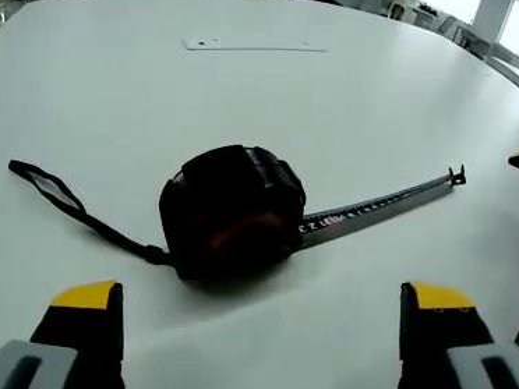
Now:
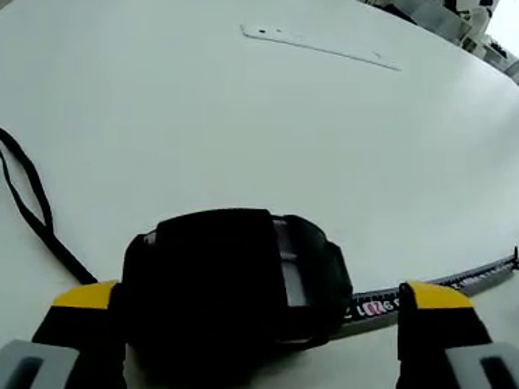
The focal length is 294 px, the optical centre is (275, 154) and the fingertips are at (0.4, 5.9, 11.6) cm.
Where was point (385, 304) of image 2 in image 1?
[341, 217]
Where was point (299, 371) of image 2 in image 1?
[283, 274]
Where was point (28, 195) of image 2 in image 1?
[59, 200]
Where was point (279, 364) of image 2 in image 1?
[268, 271]
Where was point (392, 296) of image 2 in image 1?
[345, 211]
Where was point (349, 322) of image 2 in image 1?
[314, 232]
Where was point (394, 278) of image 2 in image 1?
[344, 200]
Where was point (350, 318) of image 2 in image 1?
[316, 228]
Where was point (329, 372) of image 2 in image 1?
[308, 273]
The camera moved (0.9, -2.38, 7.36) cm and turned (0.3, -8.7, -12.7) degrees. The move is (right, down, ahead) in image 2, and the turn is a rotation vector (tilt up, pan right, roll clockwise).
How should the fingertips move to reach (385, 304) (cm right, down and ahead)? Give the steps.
In image 1: (341, 217)
Lens distortion: too large to triangulate
Estimated depth ≈ 15.6 cm
Right of the camera ≈ 6.8 cm
Down from the camera ≈ 9.3 cm
From the fingertips = (right, down, depth) − fingertips = (6.8, 9.3, 15.6) − (0.4, 5.9, 11.6) = (6.4, 3.4, 4.0) cm
Would closing now pinch that exact spot? no
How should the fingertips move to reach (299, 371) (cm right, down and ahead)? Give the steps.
In image 1: (283, 274)
Lens distortion: too large to triangulate
Estimated depth ≈ 12.2 cm
Right of the camera ≈ 1.2 cm
Down from the camera ≈ 11.3 cm
From the fingertips = (right, down, depth) − fingertips = (1.2, 11.3, 12.2) − (0.4, 5.9, 11.6) = (0.8, 5.4, 0.6) cm
Would closing now pinch that exact spot? no
